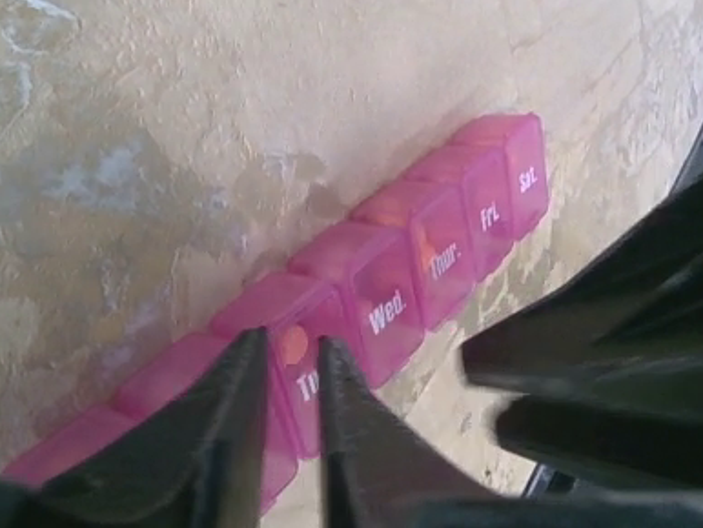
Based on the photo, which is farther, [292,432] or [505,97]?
[505,97]

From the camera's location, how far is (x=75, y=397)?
5.79 inches

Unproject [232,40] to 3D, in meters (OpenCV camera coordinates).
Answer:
(-0.029, -0.053, 0.167)

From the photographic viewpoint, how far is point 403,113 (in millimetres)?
223

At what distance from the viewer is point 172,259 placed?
16.2 centimetres

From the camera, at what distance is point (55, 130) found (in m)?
0.136

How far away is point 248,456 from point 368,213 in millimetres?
104

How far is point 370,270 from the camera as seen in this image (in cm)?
18.3

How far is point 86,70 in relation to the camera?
0.458ft

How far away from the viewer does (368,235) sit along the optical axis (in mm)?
189

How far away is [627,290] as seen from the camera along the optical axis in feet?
0.506

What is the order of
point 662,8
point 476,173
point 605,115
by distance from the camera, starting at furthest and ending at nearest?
1. point 662,8
2. point 605,115
3. point 476,173

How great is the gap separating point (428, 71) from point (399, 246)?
72 mm

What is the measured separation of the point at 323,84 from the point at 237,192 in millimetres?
42

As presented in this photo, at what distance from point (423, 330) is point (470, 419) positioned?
3.50 inches

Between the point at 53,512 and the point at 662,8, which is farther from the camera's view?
the point at 662,8

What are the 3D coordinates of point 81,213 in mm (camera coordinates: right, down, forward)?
(-55, -10, 143)

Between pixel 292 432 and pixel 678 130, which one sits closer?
pixel 292 432

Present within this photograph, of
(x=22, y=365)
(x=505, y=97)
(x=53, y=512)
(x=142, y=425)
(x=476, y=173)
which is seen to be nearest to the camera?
(x=53, y=512)

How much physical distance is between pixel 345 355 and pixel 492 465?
0.196m

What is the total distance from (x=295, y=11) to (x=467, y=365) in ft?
0.325

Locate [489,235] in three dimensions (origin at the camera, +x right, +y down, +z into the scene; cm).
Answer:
(4.3, -0.9, 22.6)

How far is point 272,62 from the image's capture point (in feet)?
0.582
